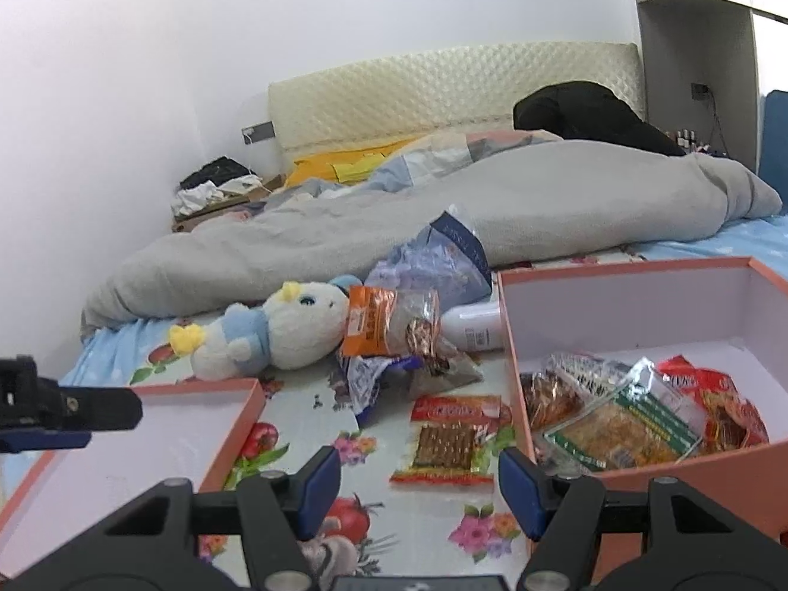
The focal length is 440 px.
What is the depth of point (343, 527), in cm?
35.5
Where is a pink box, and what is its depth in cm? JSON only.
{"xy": [733, 316], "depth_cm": 46.3}
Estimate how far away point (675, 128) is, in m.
1.75
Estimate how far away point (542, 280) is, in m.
0.47
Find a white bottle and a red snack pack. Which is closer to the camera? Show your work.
White bottle: at (472, 327), depth ~ 53.1 cm
Red snack pack: at (733, 427), depth ~ 32.1 cm
Comparison: 32.1 < 53.1
Closer: red snack pack
